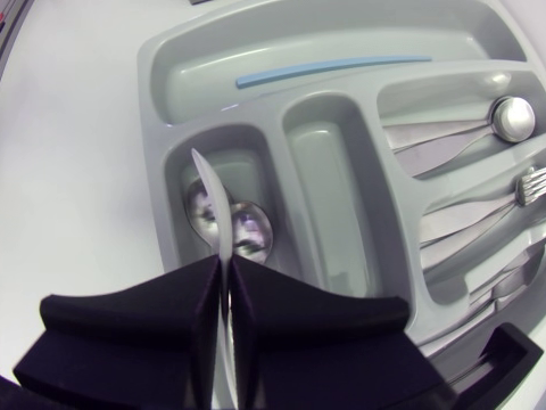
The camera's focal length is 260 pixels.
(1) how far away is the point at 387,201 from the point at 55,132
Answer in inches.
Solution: From the point at 55,132 to the point at 387,201 it is 10.5 in.
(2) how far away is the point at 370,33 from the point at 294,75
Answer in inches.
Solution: From the point at 294,75 to the point at 370,33 it is 3.4 in.
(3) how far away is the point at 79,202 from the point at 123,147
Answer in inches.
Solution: From the point at 123,147 to the point at 79,202 it is 2.3 in.
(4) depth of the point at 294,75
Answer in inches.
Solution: The image puts the point at 294,75 at a depth of 6.7 in.
